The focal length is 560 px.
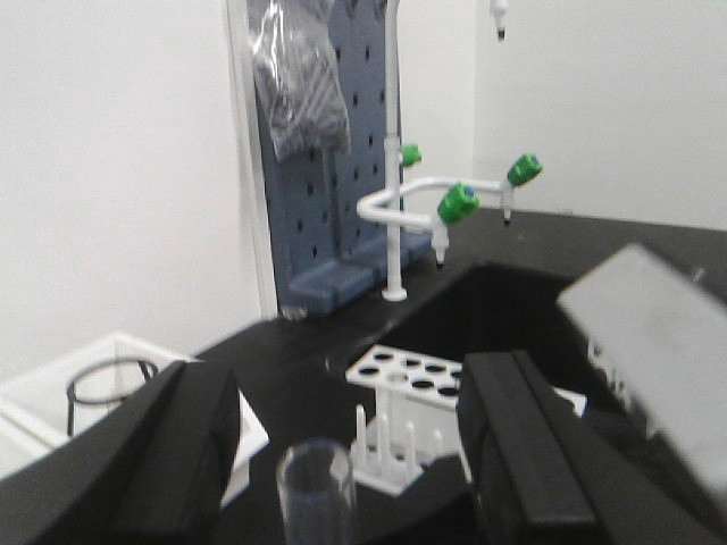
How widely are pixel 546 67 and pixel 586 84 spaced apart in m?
0.108

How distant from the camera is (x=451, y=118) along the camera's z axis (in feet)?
4.821

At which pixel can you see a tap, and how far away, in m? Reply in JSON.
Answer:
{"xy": [454, 204], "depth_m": 0.743}

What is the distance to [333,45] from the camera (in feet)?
3.188

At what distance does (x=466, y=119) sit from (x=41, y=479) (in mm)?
1558

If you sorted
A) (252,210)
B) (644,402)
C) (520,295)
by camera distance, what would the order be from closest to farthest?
(644,402)
(252,210)
(520,295)

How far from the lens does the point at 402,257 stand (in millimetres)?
1103

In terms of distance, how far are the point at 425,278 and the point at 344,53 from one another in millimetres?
445

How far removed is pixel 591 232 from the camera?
52.61 inches

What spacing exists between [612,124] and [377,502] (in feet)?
3.807

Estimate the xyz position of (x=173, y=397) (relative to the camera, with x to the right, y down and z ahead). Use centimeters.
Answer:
(-3.5, 2.8, 10.9)

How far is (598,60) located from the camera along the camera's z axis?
1.350 meters

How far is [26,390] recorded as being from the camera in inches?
22.73

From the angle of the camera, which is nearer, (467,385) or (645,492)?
(645,492)

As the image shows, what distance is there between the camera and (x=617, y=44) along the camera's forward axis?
4.319ft

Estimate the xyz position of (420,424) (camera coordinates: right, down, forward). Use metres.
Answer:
(0.065, 0.169, 0.554)

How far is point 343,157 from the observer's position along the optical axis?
1.042 metres

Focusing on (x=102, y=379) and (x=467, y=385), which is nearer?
(x=467, y=385)
